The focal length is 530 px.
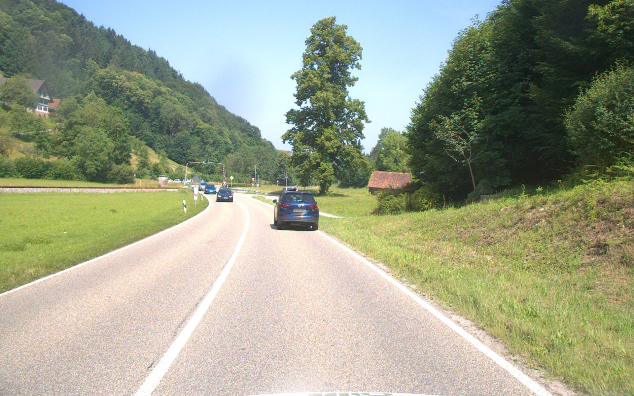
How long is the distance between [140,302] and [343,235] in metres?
12.2

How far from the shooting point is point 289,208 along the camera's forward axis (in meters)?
21.8

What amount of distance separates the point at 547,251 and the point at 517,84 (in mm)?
17494

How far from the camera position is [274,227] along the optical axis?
2416 centimetres

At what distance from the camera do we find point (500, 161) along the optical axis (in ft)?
85.5

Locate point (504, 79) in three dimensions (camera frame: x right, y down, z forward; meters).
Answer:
(9.03, -5.44, 26.46)

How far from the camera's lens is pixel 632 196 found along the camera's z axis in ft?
32.6

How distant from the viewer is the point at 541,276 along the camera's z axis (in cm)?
834

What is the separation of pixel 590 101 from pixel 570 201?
630 cm

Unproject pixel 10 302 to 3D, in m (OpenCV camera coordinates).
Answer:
(-4.27, 1.40, 7.30)

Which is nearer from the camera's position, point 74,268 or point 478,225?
point 74,268

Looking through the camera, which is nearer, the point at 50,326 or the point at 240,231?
the point at 50,326

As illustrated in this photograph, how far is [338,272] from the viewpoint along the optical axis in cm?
1078

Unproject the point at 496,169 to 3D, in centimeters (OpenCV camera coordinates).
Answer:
(859, -121, 2632)

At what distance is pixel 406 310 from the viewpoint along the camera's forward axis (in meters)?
7.22

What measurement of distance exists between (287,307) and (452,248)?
19.9ft

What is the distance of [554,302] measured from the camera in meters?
7.00

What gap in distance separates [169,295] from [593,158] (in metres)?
14.6

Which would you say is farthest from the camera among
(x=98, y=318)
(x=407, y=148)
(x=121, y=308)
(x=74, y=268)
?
(x=407, y=148)

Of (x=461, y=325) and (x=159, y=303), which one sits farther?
(x=159, y=303)

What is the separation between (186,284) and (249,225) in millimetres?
15966

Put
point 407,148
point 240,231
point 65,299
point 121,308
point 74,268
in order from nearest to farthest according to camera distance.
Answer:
point 121,308 → point 65,299 → point 74,268 → point 240,231 → point 407,148

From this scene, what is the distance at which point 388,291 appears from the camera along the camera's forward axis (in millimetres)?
8570
